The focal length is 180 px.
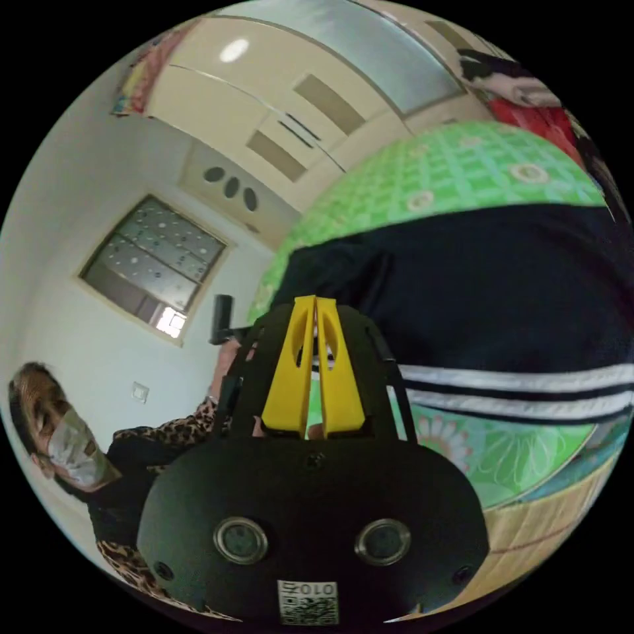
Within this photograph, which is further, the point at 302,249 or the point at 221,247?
the point at 221,247

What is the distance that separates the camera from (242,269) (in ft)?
8.441

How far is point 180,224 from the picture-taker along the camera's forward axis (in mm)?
1999

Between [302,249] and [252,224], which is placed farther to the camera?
[252,224]

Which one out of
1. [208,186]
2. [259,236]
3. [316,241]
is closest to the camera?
[316,241]

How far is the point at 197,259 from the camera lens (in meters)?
2.175

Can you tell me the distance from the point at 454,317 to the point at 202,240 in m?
3.016

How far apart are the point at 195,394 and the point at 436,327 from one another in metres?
2.557

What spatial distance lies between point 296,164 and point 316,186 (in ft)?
0.748

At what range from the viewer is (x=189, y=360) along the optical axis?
1.939 meters

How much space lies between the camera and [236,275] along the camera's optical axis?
2.503 m

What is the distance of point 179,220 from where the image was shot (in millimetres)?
1986

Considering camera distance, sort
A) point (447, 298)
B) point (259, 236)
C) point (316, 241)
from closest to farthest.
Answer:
point (447, 298), point (316, 241), point (259, 236)

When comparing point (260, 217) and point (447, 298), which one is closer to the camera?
point (447, 298)

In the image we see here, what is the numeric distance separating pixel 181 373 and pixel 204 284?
121.0 centimetres

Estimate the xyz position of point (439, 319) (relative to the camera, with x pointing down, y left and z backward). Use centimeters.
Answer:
(-0.5, -14.7, -19.6)

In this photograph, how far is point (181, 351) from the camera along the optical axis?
1891mm

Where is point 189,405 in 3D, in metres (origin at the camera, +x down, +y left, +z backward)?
(1.000, 1.601, -1.839)

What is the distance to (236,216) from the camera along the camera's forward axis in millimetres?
2303

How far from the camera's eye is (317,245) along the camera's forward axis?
0.599 metres

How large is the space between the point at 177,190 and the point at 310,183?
7.514 ft

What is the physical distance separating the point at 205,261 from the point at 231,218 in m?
0.767

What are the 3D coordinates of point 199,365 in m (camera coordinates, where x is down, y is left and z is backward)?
(0.514, 1.501, -2.004)
